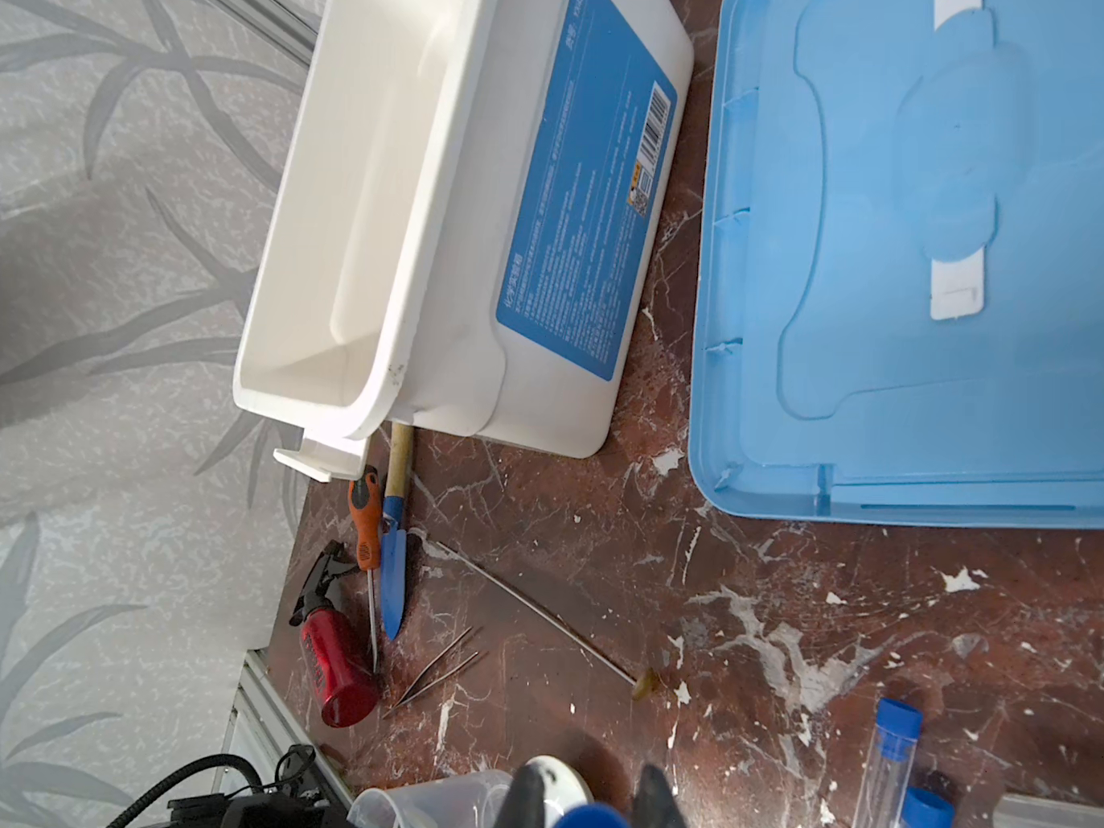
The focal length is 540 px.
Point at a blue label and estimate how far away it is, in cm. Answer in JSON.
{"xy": [582, 224], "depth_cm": 30.9}
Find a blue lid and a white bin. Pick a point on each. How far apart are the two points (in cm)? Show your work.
Blue lid: pixel (1038, 274), depth ≈ 21.7 cm
White bin: pixel (449, 287), depth ≈ 24.7 cm
Difference across the image ≈ 24.3 cm
Depth difference = 24.7 − 21.7 = 3.0 cm
Straight-line distance = √(difference across the image² + depth difference²) = √(24.3² + 3.0²) = 24.5 cm
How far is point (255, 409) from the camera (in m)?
0.339
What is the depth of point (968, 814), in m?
0.207
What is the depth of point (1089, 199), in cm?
21.0
